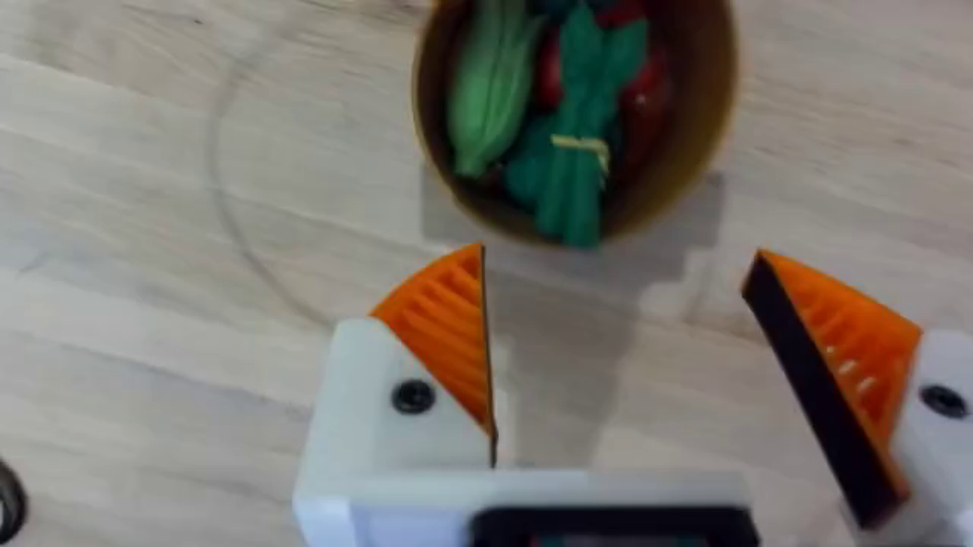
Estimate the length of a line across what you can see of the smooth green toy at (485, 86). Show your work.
Physical size ≈ 4.0 cm
Endpoints: (451, 80), (527, 95)
Size in pixels = sqrt((527 - 451)^2 + (95 - 80)^2) = 77 px
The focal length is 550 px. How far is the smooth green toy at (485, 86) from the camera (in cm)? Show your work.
Distance from the camera = focal length * physical size / size in pixels = 550 * 4.0 / 77 = 28.6 cm
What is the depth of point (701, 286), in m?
0.367
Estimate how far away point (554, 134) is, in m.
0.286
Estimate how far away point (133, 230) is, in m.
0.383
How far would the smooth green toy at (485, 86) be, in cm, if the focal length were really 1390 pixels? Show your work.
Distance from the camera = focal length * physical size / size in pixels = 1390 * 4.0 / 77 = 72.2 cm
